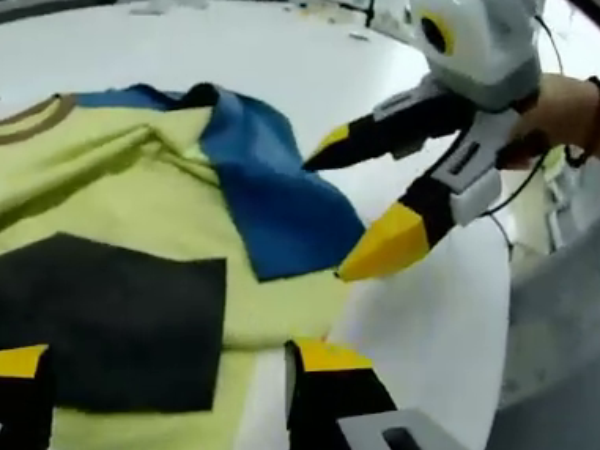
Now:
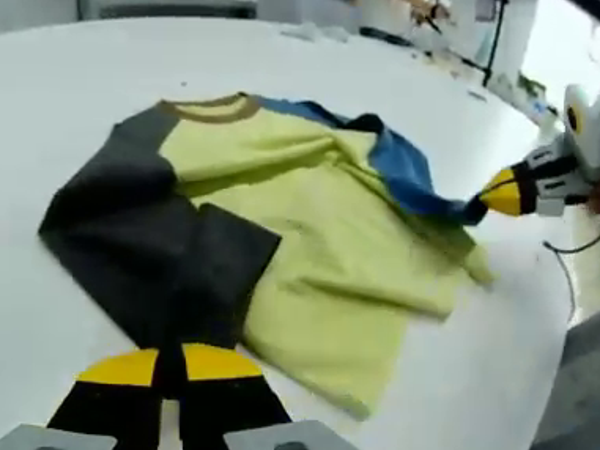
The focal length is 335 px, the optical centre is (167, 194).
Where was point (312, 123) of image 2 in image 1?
[134, 111]
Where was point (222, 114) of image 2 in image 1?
[27, 127]
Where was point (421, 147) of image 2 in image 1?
[284, 106]
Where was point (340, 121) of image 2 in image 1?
[172, 100]
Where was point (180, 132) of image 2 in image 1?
out of view
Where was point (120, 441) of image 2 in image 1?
on the gripper
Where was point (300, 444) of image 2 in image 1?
on the gripper
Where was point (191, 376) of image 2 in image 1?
on the gripper
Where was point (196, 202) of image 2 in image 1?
out of view
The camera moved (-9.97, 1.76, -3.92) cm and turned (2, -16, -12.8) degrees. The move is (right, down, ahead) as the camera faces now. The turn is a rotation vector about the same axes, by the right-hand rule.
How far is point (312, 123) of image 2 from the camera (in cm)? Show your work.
In image 1: (134, 111)
Lens distortion: too large to triangulate
Estimated depth ~ 39.1 cm
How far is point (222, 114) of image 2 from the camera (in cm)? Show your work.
In image 1: (27, 127)
Lens distortion: too large to triangulate
Estimated depth ~ 38.7 cm
